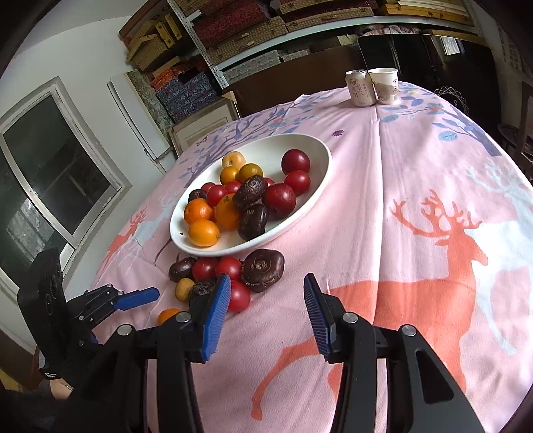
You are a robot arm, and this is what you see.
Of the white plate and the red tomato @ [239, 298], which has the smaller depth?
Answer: red tomato
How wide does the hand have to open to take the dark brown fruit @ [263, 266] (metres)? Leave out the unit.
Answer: 0.039
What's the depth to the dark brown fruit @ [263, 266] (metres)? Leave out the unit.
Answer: 0.190
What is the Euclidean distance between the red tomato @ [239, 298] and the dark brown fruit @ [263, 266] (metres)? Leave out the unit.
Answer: 0.037
